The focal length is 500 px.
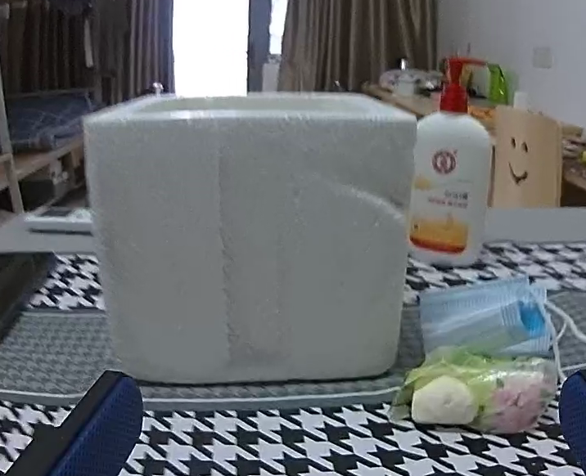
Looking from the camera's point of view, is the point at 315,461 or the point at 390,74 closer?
the point at 315,461

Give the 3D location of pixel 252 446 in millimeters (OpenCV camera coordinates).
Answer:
(-23, 110, 251)

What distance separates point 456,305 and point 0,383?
0.30 m

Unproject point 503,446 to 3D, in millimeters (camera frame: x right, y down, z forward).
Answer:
(111, 114, 239)

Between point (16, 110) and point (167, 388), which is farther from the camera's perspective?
point (16, 110)

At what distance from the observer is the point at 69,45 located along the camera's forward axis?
11.146 ft

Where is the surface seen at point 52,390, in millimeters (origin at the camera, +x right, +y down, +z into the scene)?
(-154, 96, 285)

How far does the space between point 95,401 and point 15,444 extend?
0.655 feet

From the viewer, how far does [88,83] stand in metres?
3.43

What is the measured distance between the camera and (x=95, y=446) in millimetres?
88

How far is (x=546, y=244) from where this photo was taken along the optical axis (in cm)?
52.2

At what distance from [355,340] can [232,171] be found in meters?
0.12

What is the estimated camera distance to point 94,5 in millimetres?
2953

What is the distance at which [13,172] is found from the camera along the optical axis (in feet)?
6.13

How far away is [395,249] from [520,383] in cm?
10.1

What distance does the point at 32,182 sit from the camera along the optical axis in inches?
111.41

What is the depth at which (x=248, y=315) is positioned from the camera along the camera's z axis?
282 millimetres

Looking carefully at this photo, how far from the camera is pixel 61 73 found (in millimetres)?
3463

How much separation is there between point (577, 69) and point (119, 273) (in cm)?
201.3

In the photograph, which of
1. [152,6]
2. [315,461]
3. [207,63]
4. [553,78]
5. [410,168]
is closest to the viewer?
[315,461]

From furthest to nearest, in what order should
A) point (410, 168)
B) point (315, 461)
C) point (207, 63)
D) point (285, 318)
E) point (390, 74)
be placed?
point (207, 63) > point (390, 74) > point (285, 318) > point (410, 168) > point (315, 461)

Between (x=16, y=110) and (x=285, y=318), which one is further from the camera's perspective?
(x=16, y=110)

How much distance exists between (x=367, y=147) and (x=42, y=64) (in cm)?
398.9
